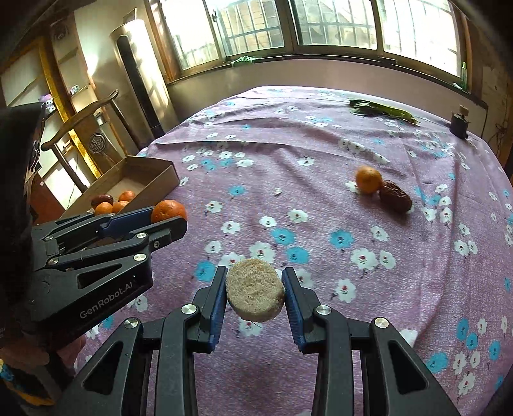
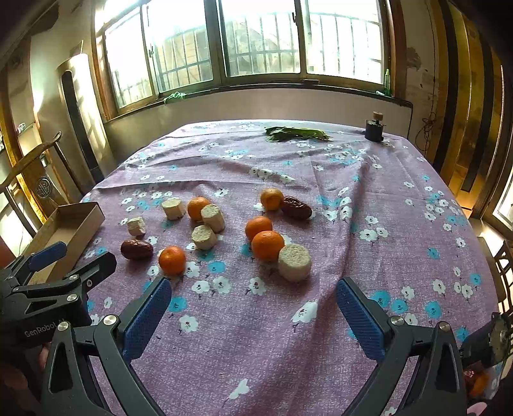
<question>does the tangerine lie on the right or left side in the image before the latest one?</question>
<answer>right</answer>
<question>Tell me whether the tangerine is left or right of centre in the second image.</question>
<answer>left</answer>
